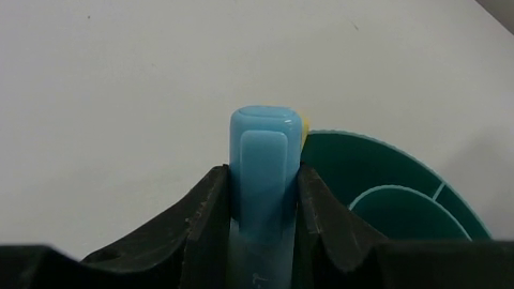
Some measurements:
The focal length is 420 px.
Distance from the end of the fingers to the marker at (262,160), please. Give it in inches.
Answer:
1.0 inches.
